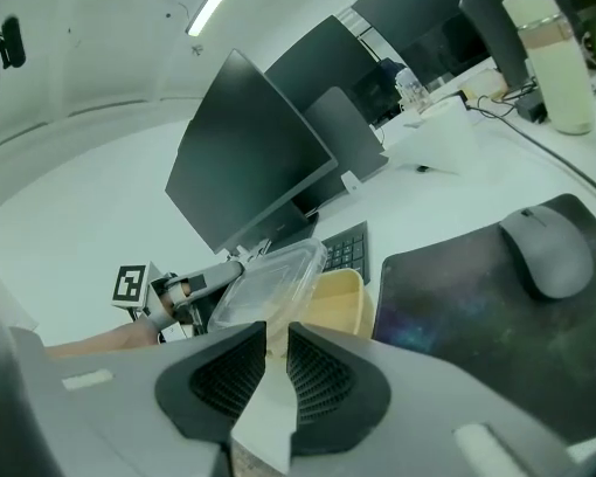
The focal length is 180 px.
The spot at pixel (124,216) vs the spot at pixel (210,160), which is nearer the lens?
The spot at pixel (210,160).
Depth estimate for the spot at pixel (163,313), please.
16.5 centimetres.
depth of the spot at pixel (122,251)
110.1 centimetres.
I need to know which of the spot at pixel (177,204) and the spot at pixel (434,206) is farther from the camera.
The spot at pixel (177,204).
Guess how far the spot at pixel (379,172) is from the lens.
45.2 centimetres.
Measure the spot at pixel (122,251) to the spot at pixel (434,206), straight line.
193.0 centimetres.
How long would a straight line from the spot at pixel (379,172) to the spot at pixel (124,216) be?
197.8 centimetres.
